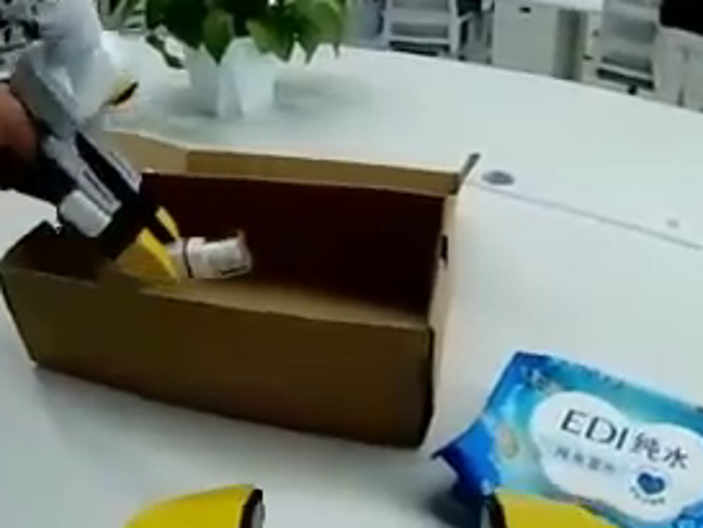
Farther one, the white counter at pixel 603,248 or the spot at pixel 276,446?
My answer is the white counter at pixel 603,248.
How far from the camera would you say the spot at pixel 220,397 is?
The spot at pixel 220,397 sits about 320 mm away.
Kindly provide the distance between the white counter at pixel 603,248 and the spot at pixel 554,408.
264 mm or so.
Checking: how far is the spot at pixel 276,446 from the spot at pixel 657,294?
~340 mm
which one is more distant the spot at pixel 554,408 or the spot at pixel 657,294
It would be the spot at pixel 657,294.
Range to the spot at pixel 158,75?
Depth: 1123 mm.
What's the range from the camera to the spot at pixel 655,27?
Around 2530 mm.
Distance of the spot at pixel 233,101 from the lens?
Its depth is about 822 mm.
